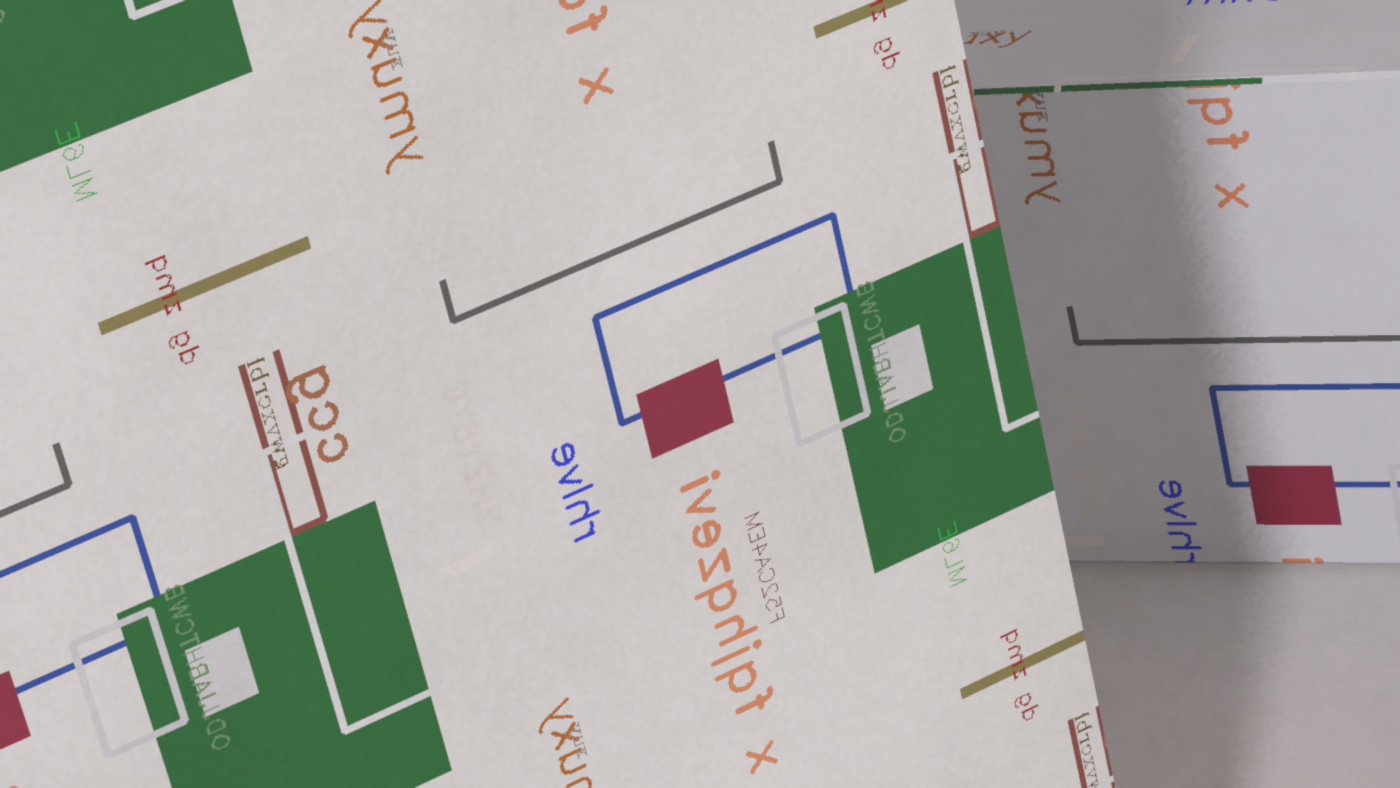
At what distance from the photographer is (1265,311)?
1.995 ft

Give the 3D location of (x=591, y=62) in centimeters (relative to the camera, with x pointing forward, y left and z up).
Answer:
(42.4, 1.0, 3.2)

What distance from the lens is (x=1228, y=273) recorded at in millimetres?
607

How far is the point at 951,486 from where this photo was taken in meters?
0.460

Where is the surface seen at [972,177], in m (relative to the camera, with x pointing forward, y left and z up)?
(0.449, -0.028, 0.022)

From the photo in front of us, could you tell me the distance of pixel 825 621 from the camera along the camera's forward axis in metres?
0.458

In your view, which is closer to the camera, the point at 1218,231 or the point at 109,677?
the point at 109,677

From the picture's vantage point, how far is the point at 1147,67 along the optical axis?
0.602 metres

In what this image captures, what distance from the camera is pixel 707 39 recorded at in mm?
430

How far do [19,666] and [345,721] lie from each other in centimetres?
3.5

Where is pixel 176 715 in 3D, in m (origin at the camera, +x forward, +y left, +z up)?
(0.426, 0.051, -0.031)

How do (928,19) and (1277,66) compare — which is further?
(1277,66)

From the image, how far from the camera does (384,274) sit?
0.421 meters

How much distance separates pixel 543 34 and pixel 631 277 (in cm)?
2.8

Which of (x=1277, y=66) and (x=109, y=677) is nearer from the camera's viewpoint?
(x=109, y=677)

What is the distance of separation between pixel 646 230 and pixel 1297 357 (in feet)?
0.649

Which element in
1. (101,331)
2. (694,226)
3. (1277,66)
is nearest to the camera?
(101,331)

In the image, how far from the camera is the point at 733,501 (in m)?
0.448

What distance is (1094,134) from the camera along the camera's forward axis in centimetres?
60.4

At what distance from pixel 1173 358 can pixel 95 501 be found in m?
0.238

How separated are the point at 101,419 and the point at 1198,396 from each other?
242 millimetres

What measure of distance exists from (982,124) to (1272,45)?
0.041m

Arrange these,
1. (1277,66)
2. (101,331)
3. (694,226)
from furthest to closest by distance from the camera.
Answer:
(1277,66), (694,226), (101,331)
